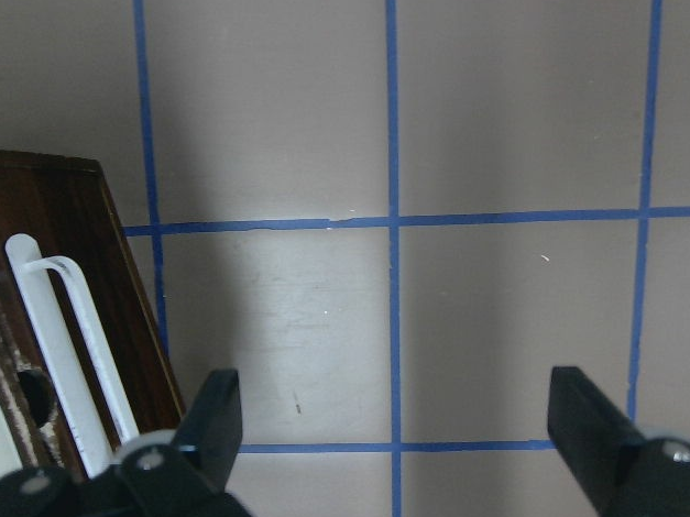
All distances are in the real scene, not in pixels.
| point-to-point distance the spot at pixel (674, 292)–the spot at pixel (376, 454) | 342 mm. |
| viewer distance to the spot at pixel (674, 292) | 500 mm. |
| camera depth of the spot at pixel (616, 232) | 494 mm. |
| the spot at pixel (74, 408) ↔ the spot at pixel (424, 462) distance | 343 mm. |
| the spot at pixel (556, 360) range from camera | 516 mm. |
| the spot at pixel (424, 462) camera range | 540 mm. |
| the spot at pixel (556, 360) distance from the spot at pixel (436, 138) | 253 mm. |
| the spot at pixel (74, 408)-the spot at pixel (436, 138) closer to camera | The spot at pixel (74, 408). |
